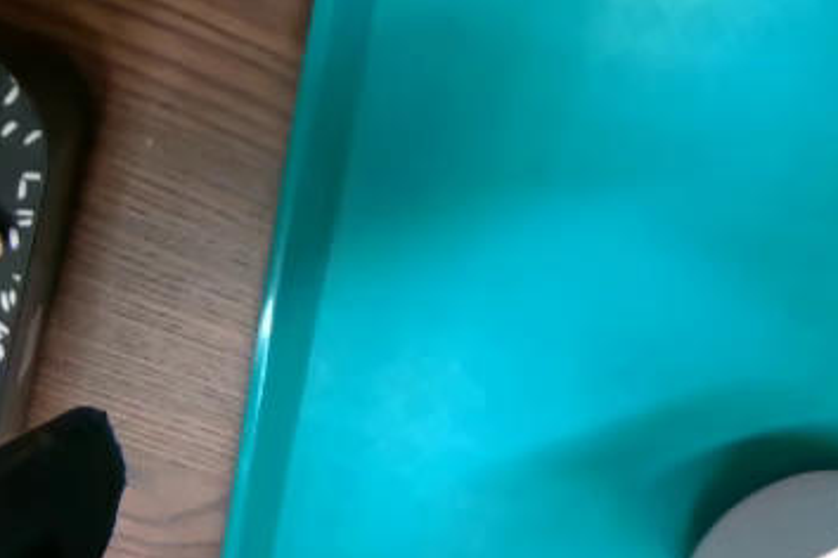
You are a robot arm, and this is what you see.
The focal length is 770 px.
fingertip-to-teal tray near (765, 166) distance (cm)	17.2
